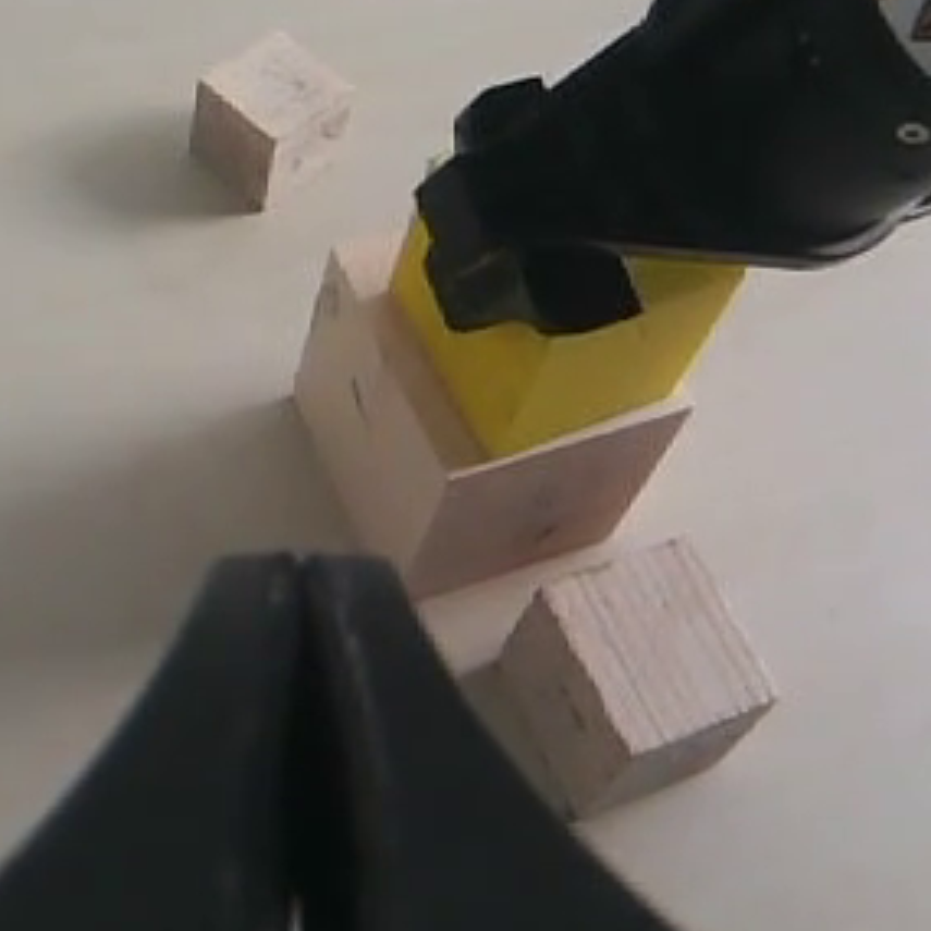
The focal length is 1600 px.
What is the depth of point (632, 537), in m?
0.509
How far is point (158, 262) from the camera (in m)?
0.550
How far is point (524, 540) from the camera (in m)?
0.478
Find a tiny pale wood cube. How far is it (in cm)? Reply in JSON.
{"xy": [635, 677], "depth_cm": 41.7}
